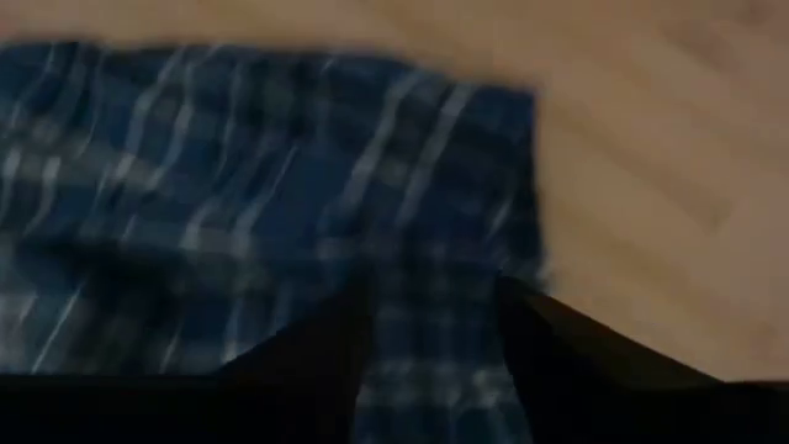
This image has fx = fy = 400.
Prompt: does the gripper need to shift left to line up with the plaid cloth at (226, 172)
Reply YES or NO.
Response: YES.

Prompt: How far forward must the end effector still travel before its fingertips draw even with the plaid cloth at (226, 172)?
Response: Roughly 8.6 cm.

